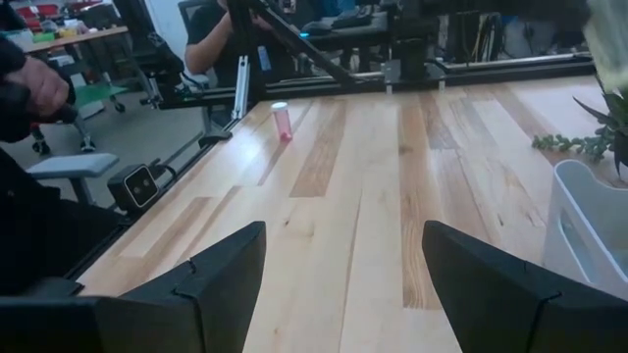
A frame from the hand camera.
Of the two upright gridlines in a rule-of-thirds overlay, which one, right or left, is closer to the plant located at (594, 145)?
Right.
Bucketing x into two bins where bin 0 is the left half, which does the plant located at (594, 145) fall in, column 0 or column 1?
Column 1.
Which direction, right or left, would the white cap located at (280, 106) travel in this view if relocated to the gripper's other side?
Right.
